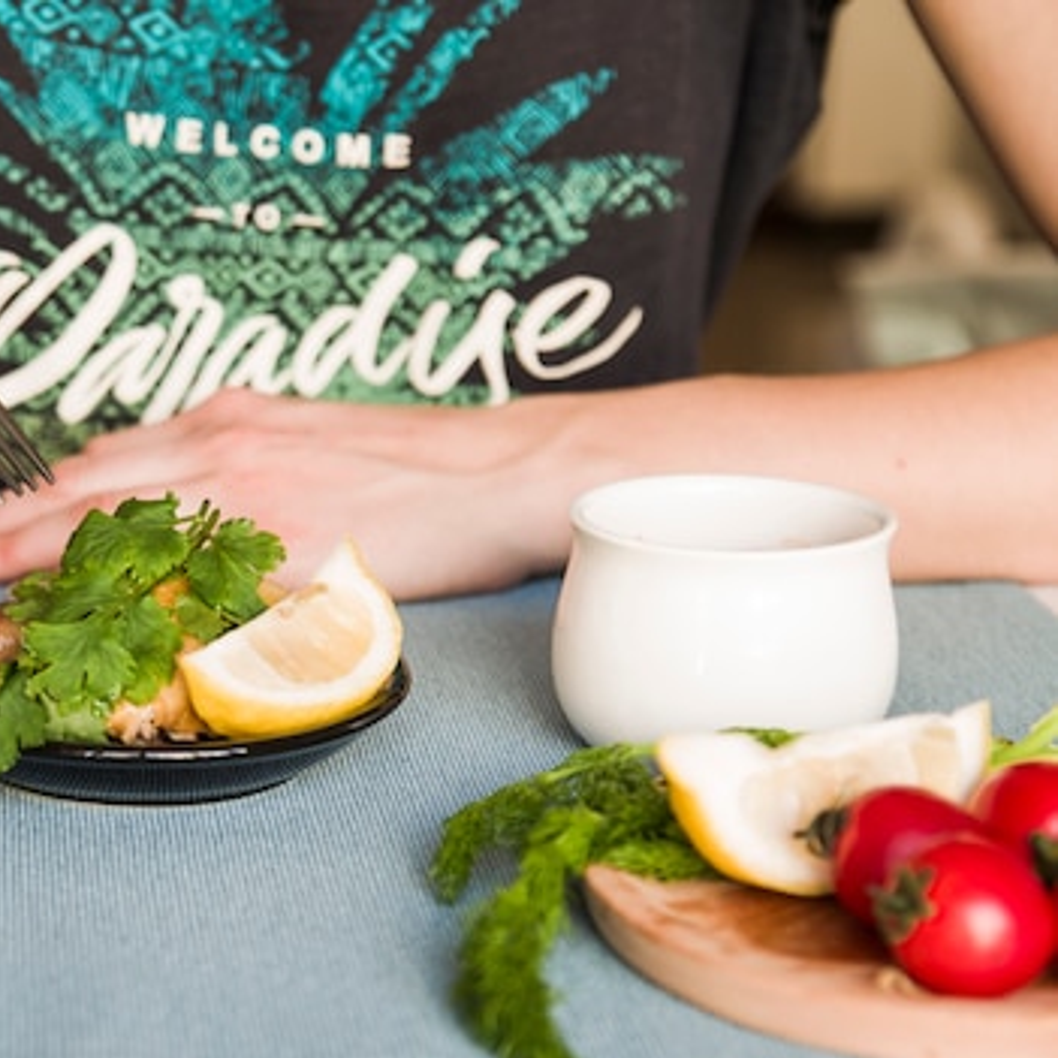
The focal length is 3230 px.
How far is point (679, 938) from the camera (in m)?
0.676
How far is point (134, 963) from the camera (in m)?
0.694
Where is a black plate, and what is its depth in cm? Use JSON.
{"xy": [152, 761], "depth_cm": 74.2}
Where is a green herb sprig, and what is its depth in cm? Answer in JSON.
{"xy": [110, 628], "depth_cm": 76.7}
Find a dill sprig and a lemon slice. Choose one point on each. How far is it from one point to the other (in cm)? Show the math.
Dill sprig: at (544, 887), depth ≈ 69.5 cm
Lemon slice: at (809, 782), depth ≈ 70.8 cm
Difference across the image ≈ 6.4 cm
Depth difference = 70.8 - 69.5 = 1.3 cm
Total distance = √(difference across the image² + depth difference²) = √(6.4² + 1.3²) = 6.5 cm
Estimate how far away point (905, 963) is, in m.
0.655
